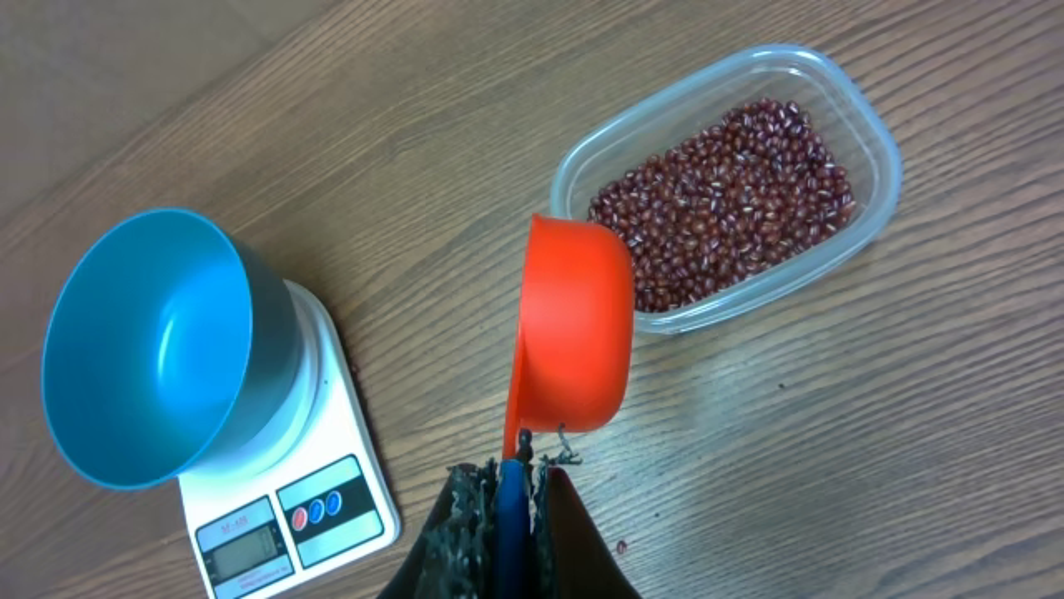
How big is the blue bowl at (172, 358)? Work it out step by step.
Physical size: about 16.8 cm
Edge pixels: (67, 459), (251, 253)
Size in the image = sqrt((251 - 67)^2 + (459 - 253)^2) = 276 px
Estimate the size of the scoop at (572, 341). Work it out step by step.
Physical size: about 5.3 cm
Edge pixels: (562, 427), (588, 224)
Size in the image = sqrt((588 - 562)^2 + (427 - 224)^2) = 205 px
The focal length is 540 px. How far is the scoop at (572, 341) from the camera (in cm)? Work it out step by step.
Distance from the camera = focal length * physical size / size in the image = 540 * 5.3 / 205 = 14.0 cm
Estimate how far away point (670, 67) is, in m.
0.36
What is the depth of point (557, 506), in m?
0.07
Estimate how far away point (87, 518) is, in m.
0.44
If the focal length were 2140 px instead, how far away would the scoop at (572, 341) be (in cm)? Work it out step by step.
Distance from the camera = focal length * physical size / size in the image = 2140 * 5.3 / 205 = 55.3 cm
